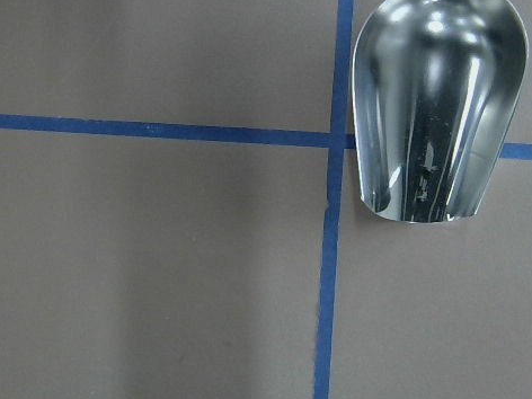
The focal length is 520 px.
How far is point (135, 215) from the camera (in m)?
0.352
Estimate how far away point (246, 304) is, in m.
0.345
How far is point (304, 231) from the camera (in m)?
0.343
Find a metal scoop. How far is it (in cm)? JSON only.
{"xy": [441, 98], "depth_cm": 30.4}
